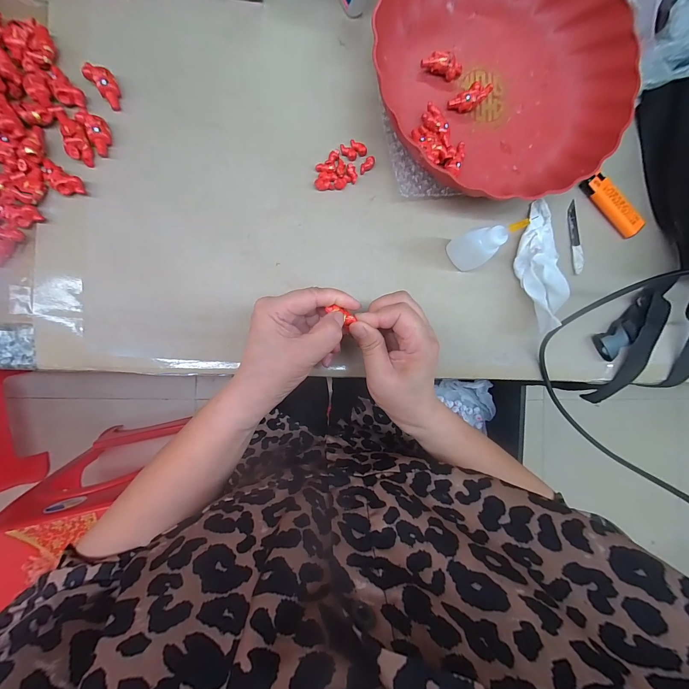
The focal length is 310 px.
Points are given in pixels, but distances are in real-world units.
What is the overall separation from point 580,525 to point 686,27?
443 millimetres

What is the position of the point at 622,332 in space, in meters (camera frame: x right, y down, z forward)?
(0.302, -0.013, 0.342)

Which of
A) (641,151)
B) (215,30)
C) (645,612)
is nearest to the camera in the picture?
(645,612)

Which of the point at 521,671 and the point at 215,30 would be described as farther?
the point at 215,30

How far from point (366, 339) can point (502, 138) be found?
0.264 m

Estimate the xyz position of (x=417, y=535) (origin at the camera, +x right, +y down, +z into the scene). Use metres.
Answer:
(0.047, 0.122, 0.200)

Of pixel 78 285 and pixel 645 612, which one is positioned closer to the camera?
pixel 645 612

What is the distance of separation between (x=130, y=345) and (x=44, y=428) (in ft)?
3.155

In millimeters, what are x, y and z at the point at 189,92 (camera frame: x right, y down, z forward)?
(-143, -232, 290)

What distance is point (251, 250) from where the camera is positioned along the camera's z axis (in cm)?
29.4

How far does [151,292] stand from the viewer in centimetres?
27.9

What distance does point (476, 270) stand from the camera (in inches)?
12.89

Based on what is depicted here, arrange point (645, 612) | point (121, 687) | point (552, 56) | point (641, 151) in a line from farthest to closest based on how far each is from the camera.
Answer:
point (641, 151)
point (552, 56)
point (645, 612)
point (121, 687)

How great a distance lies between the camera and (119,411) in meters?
1.057

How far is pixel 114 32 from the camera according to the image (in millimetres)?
279

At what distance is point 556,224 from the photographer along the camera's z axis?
34.9 centimetres

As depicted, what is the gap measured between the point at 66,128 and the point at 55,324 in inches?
6.34

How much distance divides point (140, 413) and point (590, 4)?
1.364m

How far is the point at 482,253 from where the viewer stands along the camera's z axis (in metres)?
0.277

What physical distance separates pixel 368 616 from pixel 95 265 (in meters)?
0.327

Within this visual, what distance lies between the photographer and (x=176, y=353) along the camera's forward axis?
11.17 inches

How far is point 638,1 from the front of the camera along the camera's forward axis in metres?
0.281

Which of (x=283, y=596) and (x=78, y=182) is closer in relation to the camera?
(x=283, y=596)
